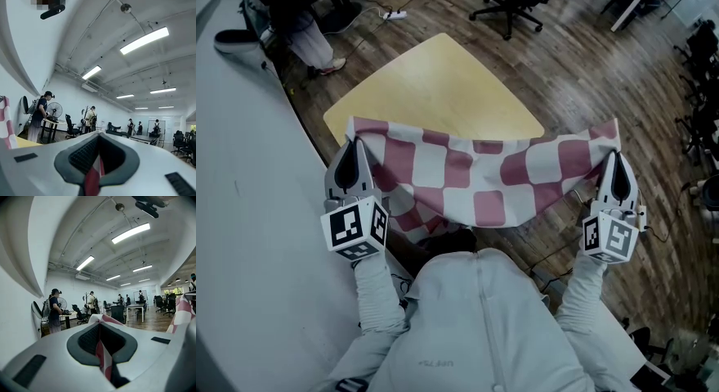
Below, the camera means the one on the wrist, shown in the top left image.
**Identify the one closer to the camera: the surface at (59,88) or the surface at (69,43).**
The surface at (69,43).

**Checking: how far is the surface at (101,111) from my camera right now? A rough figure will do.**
5.0 m.

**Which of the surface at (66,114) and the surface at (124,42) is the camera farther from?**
The surface at (66,114).

